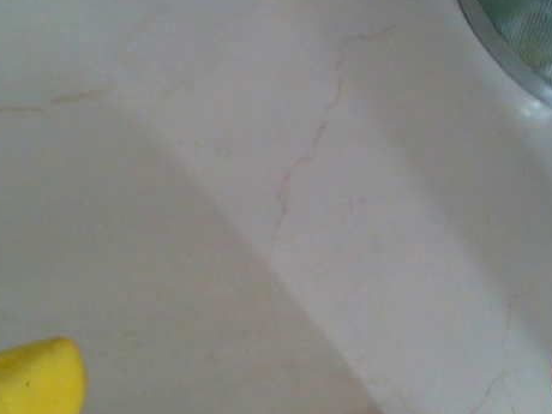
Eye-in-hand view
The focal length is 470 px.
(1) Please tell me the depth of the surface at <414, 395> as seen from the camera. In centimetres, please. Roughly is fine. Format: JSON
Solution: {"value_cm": 24}
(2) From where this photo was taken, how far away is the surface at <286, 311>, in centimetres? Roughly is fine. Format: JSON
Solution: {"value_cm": 23}
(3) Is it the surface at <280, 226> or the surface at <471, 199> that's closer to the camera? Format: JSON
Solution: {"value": "surface at <280, 226>"}
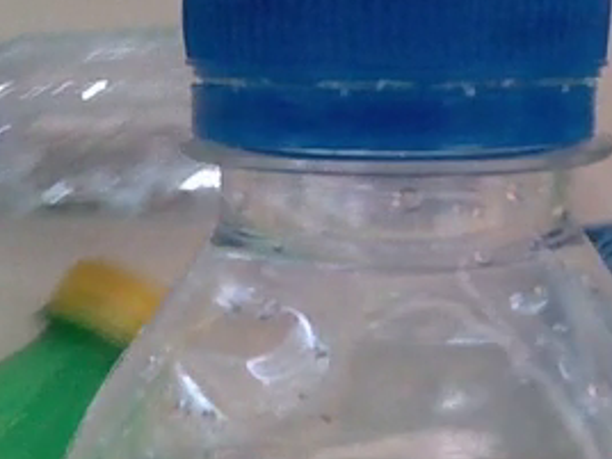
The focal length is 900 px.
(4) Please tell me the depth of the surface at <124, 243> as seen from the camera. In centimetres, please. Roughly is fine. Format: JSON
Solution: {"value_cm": 28}
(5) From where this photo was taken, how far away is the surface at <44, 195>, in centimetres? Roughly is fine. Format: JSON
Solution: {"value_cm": 23}
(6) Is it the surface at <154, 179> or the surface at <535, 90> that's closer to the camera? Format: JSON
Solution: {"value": "surface at <535, 90>"}
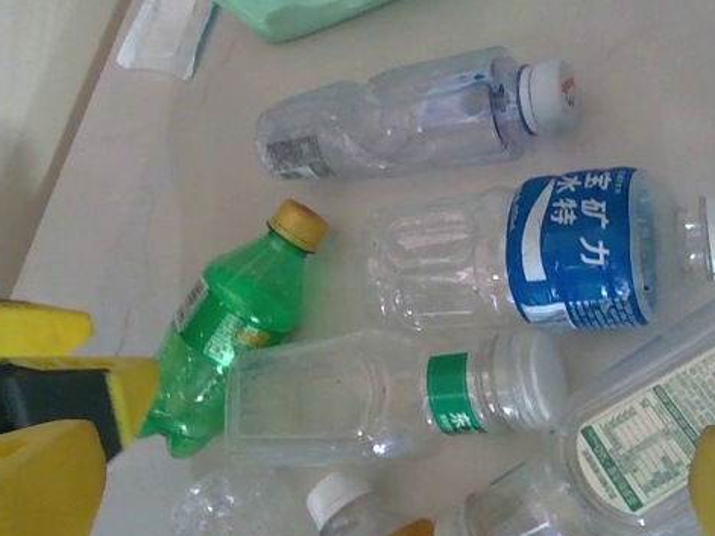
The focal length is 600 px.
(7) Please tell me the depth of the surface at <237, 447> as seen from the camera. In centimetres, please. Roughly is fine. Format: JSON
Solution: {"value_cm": 30}
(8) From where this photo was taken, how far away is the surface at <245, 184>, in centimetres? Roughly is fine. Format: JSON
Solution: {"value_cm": 42}
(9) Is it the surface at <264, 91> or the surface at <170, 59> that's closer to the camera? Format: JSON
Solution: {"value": "surface at <264, 91>"}
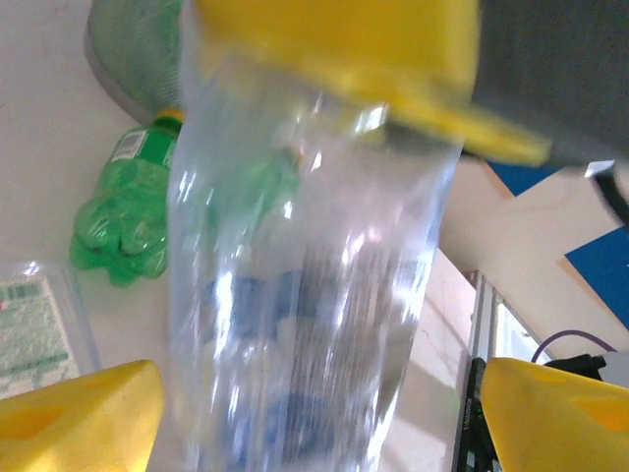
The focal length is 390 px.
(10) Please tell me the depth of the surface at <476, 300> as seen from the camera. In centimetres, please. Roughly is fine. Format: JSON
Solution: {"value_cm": 61}
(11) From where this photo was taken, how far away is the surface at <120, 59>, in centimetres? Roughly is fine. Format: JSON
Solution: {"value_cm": 33}
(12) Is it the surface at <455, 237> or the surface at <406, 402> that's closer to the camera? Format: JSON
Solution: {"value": "surface at <406, 402>"}
